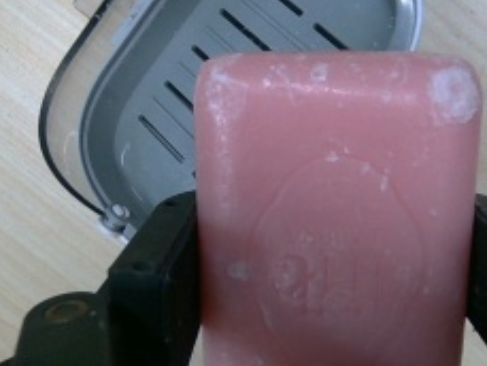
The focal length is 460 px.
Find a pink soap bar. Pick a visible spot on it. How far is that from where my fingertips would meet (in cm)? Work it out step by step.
Where the fingertips would meet: pixel (327, 222), depth ≈ 11.2 cm
Pink soap bar: pixel (337, 132), depth ≈ 7.6 cm
Ahead = object depth − fingertip depth = 7.6 − 11.2 = -3.6 cm
Right of the fingertips ≈ -0.1 cm
Down from the fingertips ≈ -1.7 cm
Distance = √(ahead² + right² + down²) = √((-3.6)² + (-0.1)² + (-1.7)²) = 4.0 cm
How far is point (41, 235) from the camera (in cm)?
21.7
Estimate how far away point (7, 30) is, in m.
0.201
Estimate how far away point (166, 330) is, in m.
0.071
